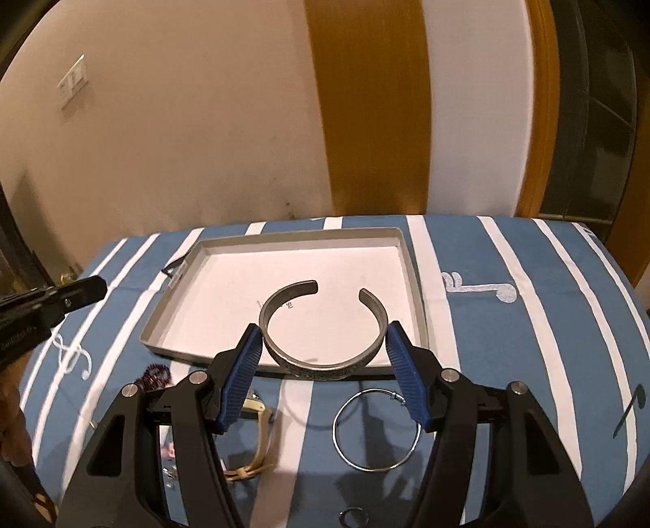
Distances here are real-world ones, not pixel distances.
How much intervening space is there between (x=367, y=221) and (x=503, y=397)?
13.75 inches

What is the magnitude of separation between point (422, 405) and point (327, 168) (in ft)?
1.279

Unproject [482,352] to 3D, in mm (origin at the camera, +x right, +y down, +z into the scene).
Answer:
(154, 86, 198)

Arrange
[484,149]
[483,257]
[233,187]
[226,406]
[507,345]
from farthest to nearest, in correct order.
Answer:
[233,187]
[484,149]
[483,257]
[507,345]
[226,406]

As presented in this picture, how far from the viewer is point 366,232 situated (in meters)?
0.327

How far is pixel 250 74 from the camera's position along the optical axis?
0.294 m

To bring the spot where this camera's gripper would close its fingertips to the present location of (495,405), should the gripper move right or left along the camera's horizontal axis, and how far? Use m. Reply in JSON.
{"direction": "right", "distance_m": 0.054}

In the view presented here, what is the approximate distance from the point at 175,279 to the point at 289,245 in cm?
16.8

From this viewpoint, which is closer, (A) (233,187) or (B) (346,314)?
(B) (346,314)

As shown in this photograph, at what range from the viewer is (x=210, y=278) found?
32.7cm

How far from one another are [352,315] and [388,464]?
6.00 inches

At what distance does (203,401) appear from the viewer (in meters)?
0.064

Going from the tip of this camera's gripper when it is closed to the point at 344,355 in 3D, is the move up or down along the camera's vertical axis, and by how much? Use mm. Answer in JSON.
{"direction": "down", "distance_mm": 49}

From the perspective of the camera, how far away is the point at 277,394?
0.198m

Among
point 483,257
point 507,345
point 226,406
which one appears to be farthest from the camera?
point 483,257

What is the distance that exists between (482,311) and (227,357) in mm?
257

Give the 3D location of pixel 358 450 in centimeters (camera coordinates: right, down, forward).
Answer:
(2.6, 14.4, 15.4)

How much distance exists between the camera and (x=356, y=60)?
0.845 feet

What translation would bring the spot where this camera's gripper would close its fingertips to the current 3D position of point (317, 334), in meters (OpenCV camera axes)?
(-0.008, 0.034, 0.115)

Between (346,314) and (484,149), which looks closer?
(346,314)

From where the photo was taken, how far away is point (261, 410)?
0.161 m

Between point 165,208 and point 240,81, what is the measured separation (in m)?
0.332

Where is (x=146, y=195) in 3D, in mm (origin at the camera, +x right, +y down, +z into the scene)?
(-413, -159, 457)

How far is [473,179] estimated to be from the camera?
361 millimetres

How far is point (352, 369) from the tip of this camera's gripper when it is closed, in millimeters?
25

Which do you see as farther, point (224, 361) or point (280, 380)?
point (280, 380)

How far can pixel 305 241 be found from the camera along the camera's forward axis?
343 millimetres
